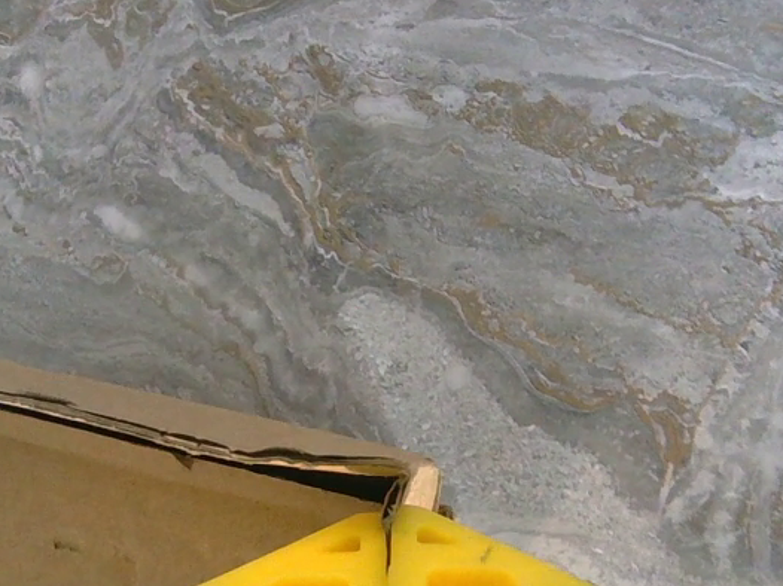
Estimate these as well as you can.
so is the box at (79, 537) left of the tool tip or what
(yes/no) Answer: Yes.
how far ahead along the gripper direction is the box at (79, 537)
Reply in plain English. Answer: 1.4 centimeters.
